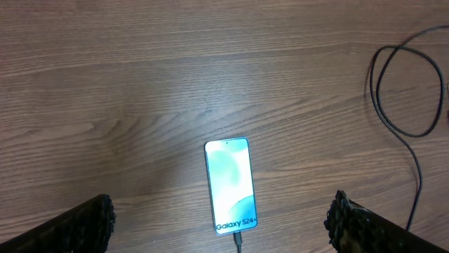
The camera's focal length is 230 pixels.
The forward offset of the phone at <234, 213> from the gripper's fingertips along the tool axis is 21.4 cm.
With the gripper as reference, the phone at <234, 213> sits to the right.
